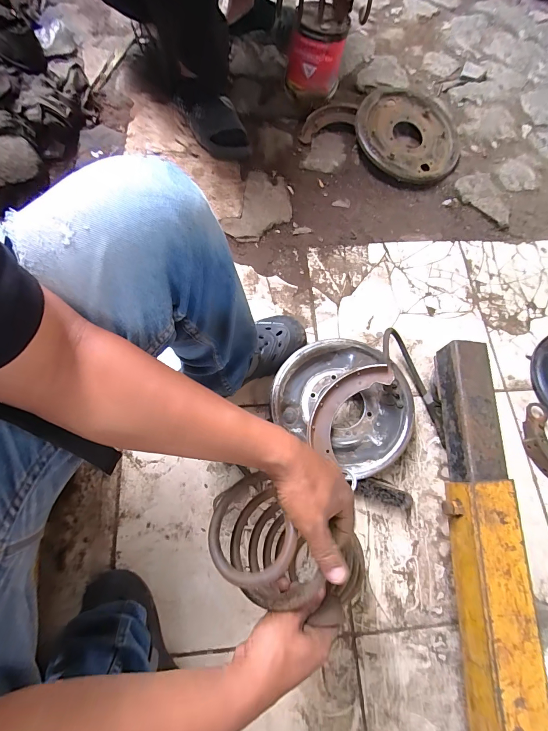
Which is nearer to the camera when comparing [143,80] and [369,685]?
[369,685]

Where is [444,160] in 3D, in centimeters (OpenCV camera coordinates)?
(45.5, -54.5, 88.6)

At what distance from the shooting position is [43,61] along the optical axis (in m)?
0.834

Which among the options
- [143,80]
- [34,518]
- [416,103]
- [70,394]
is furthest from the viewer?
[143,80]

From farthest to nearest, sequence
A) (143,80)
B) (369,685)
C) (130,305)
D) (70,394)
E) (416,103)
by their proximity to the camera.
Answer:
(143,80), (416,103), (369,685), (130,305), (70,394)

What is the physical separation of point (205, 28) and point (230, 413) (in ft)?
2.264

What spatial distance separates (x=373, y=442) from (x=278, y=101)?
3.237 ft

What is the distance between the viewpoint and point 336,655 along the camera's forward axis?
21.41 inches

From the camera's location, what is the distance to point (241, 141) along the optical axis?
82.9 centimetres

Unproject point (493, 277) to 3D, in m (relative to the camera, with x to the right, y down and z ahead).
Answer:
(0.533, -0.213, 0.807)

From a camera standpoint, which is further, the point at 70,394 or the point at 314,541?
the point at 314,541

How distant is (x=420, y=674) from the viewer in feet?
1.764

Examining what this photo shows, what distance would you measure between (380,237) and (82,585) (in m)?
0.949

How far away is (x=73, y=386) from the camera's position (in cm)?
25.3

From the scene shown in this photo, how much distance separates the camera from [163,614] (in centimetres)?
55.9

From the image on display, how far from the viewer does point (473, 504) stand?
0.479 m

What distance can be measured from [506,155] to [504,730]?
1.230m

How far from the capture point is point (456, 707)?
1.732 ft

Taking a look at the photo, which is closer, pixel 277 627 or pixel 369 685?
pixel 277 627

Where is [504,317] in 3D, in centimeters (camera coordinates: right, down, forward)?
(54.0, -11.2, 77.7)

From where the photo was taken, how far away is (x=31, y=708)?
0.782 feet

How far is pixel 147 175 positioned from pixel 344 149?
0.835 meters

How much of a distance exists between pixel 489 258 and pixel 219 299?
2.486 ft
